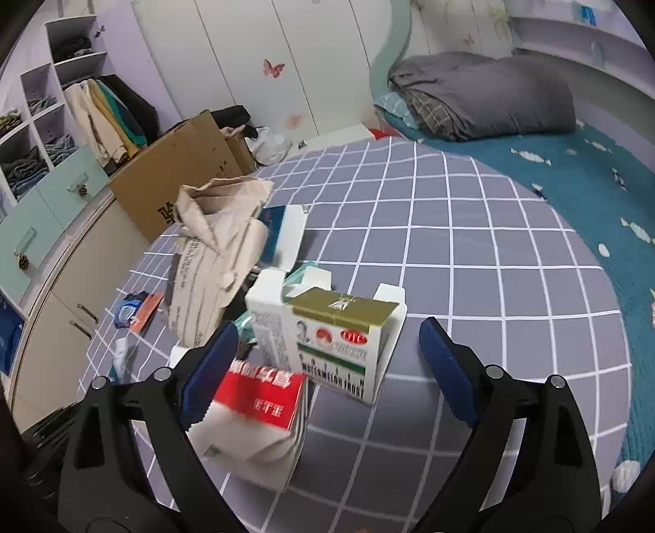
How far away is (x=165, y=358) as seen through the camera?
0.560 feet

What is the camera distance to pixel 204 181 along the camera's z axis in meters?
0.805

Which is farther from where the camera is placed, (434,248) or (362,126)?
(362,126)

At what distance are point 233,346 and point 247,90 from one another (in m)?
1.502

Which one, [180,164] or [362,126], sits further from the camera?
[362,126]

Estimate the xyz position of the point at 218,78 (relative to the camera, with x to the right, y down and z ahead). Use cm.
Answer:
(-62.6, -99.4, 108.3)

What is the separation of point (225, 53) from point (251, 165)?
709mm

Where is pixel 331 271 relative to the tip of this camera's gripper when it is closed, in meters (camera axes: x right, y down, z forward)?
(0.001, -0.023, 0.057)

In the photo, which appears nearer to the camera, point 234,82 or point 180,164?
point 180,164

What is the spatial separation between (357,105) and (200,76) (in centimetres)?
95.6

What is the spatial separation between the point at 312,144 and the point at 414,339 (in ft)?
4.498

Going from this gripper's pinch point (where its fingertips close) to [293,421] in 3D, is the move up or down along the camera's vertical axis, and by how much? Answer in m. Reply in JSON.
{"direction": "down", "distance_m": 0.045}

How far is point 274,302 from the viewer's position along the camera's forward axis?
0.401 ft

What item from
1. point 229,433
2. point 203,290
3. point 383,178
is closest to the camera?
point 229,433

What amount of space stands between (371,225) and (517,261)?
120mm

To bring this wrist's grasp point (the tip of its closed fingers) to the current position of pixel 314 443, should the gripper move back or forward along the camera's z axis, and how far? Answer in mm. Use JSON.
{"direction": "back", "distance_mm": 26}

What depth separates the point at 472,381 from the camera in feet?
0.211

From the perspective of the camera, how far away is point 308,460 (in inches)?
3.81

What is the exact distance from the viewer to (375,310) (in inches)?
4.23

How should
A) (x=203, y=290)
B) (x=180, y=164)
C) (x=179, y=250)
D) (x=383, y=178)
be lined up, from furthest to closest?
(x=180, y=164)
(x=383, y=178)
(x=179, y=250)
(x=203, y=290)

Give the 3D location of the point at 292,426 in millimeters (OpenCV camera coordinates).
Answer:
(-17, 84, 100)

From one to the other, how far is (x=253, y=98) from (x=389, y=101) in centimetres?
77.0

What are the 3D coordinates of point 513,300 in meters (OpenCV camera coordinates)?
(0.112, 0.029, 0.121)

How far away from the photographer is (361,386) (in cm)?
10.4

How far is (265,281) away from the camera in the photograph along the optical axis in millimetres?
131

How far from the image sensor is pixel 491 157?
70.5cm

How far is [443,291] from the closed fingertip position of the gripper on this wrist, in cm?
7.3
